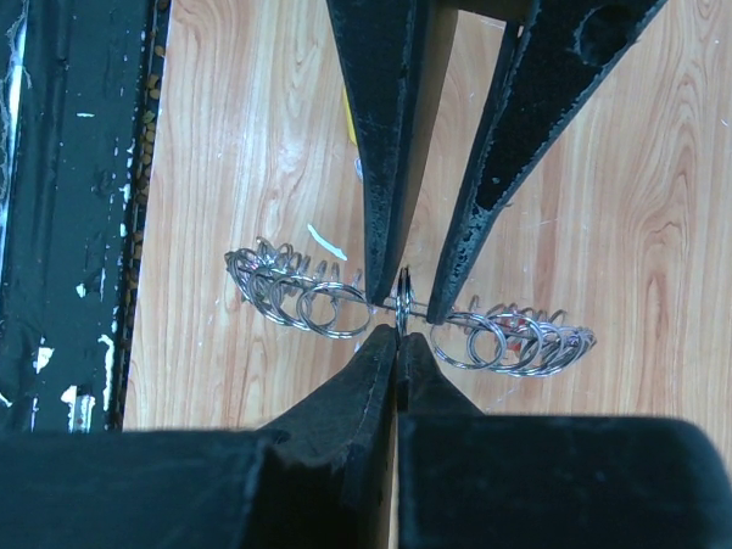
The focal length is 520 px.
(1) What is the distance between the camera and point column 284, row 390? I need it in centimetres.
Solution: Approximately 34.2 centimetres.
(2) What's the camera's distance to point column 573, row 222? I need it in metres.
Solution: Approximately 0.368 metres.
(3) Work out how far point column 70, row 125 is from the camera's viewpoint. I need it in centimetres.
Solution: Approximately 32.9 centimetres.
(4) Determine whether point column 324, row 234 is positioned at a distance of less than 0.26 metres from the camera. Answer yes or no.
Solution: No.
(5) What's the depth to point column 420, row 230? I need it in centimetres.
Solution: Approximately 35.4 centimetres.
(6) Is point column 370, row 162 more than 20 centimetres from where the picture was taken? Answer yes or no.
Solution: No.
